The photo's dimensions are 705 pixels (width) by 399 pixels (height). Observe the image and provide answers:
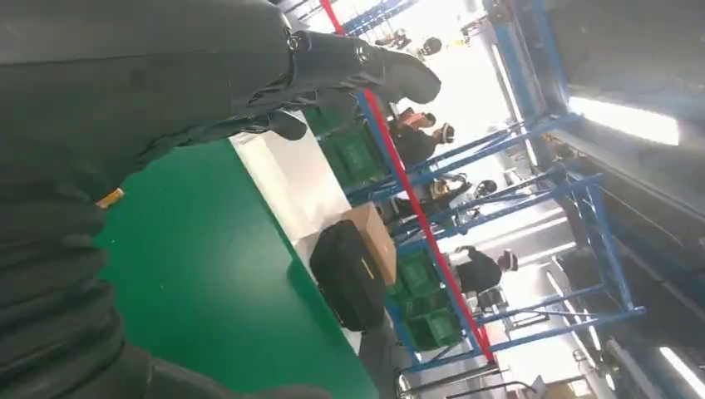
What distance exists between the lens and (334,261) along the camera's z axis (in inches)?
34.61
